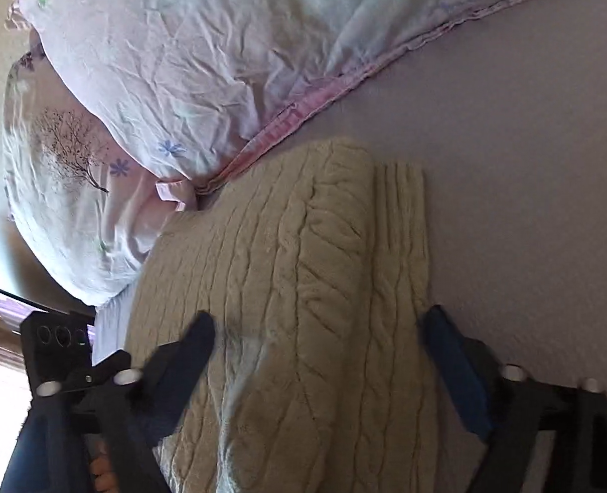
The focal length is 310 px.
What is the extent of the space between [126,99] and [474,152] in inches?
9.33

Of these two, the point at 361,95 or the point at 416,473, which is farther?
the point at 361,95

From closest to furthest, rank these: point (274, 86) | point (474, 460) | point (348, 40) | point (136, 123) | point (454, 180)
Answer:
point (474, 460) → point (454, 180) → point (348, 40) → point (274, 86) → point (136, 123)

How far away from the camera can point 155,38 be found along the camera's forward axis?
0.477 feet

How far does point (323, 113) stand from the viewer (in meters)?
0.216

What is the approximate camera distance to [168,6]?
0.414 feet

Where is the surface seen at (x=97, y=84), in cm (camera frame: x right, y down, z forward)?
(-16.6, -12.5, 17.8)

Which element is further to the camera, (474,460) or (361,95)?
(361,95)

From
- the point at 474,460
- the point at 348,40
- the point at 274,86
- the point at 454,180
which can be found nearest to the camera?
the point at 474,460

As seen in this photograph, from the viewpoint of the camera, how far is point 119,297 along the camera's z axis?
51.7cm

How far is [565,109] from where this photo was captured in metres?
0.088

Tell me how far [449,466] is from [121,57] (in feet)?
0.946

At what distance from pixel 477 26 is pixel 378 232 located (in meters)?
0.149

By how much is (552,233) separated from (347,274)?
83 millimetres

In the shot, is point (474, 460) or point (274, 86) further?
point (274, 86)

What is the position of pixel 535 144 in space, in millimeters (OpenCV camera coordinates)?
(97, -42, 98)

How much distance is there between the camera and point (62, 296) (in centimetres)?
93.4

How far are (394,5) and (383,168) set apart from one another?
0.100 m

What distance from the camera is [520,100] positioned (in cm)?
10.6

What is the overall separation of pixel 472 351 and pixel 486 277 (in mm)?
35

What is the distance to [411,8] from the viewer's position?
0.434ft

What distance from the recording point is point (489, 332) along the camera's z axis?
9.5cm

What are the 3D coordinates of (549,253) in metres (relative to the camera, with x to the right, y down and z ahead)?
(0.089, 0.004, 0.086)
